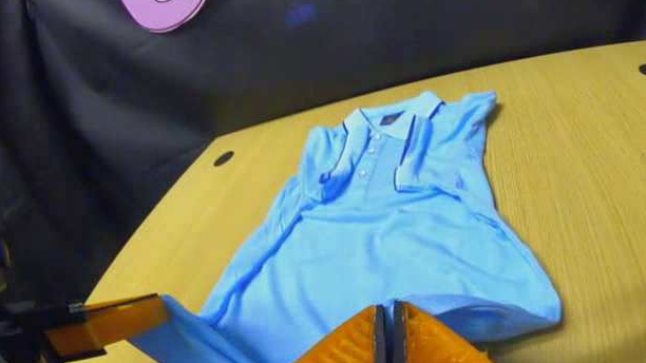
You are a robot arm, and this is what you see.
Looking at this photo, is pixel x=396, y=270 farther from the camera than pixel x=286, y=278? No.
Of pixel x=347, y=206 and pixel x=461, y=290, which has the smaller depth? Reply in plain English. Depth-wise, of pixel x=347, y=206 and pixel x=461, y=290, the nearer is pixel x=461, y=290.
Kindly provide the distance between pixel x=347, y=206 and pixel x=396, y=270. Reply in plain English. The distance from pixel x=347, y=206 to pixel x=396, y=270 is 0.118 m.
